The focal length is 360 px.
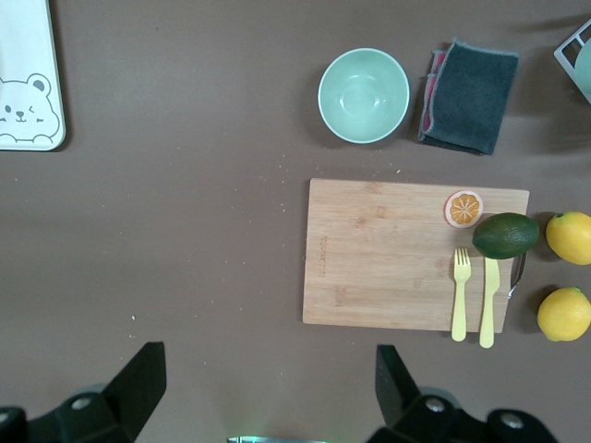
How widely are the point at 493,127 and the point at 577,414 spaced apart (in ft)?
1.745

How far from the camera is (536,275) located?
1.869 feet

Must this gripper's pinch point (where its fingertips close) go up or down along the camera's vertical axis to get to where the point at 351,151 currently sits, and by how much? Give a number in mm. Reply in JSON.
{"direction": "up", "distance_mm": 167}

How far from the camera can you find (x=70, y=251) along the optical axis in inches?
23.16

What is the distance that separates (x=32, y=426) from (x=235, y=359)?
552 millimetres

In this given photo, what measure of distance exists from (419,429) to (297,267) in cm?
48.8

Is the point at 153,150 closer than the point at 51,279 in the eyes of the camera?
Yes

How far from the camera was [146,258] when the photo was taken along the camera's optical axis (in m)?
0.587

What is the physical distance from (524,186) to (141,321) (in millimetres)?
657

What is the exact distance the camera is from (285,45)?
1.665ft

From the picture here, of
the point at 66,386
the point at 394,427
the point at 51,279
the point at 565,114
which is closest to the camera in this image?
the point at 394,427

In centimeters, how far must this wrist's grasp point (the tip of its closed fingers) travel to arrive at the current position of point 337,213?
39.6

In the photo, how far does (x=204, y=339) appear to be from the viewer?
0.616 meters

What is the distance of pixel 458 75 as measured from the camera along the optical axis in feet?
1.603

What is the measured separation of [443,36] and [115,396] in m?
0.564

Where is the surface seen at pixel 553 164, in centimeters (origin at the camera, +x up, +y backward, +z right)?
(8.7, -53.1, 38.4)

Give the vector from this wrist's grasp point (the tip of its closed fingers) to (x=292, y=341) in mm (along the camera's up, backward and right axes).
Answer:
(-142, -447, 1)

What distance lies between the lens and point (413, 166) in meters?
0.538

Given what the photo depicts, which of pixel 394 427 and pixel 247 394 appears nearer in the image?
pixel 394 427

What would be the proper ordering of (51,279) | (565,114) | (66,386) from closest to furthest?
(565,114) < (51,279) < (66,386)

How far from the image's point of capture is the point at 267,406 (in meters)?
0.642

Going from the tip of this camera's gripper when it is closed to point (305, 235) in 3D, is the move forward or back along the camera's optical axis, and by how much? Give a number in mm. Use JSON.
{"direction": "forward", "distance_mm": 404}

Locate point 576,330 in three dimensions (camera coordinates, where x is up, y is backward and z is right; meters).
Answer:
(-0.163, -0.536, 0.422)

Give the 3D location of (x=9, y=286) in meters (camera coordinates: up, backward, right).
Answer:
(-0.109, -0.605, -0.493)

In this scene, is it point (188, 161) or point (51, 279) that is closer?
point (188, 161)

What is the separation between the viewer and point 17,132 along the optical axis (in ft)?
1.788

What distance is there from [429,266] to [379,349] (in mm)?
455
